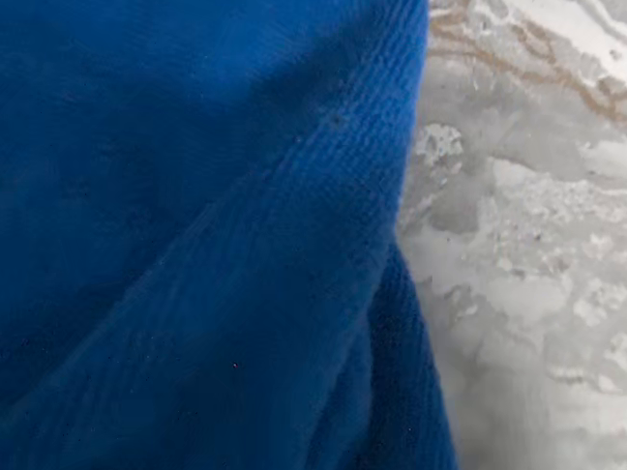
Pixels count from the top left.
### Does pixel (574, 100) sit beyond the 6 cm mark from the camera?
Yes.

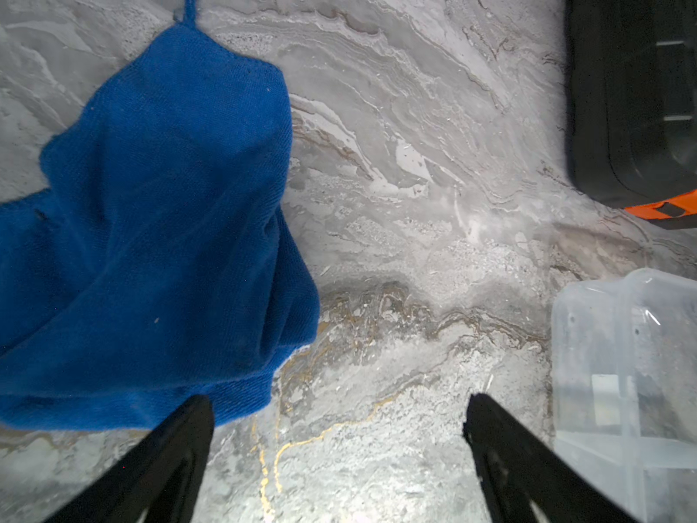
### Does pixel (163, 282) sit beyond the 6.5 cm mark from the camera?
Yes.

